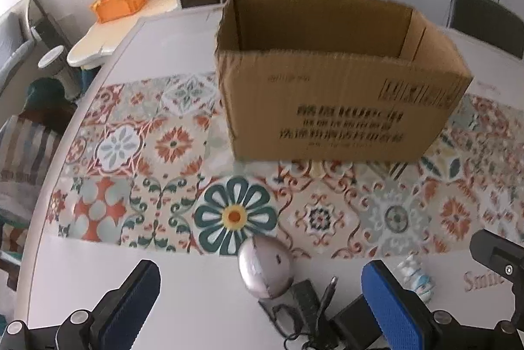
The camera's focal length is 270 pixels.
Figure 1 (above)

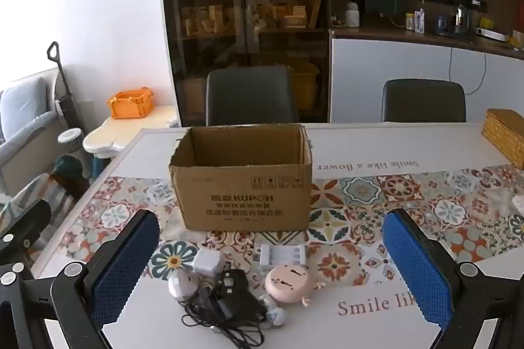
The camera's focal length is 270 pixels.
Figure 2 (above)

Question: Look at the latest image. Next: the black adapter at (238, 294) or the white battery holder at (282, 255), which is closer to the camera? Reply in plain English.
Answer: The black adapter, it seems.

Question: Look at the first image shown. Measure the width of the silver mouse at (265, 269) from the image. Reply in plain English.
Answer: Looks like 49 millimeters.

